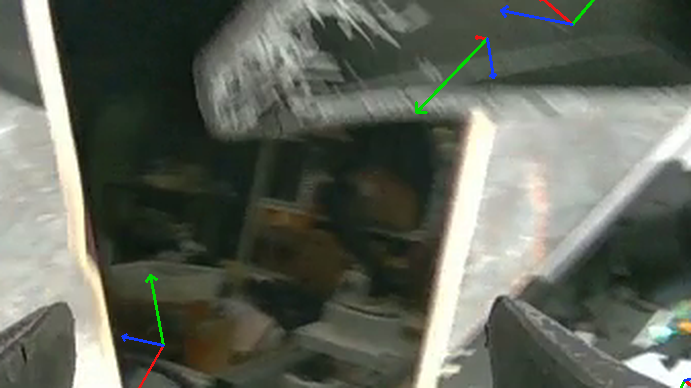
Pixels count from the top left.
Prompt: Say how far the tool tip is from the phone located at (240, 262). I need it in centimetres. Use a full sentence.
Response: The gap between the jaw tips and the phone located at (240, 262) is about 1.8 cm.

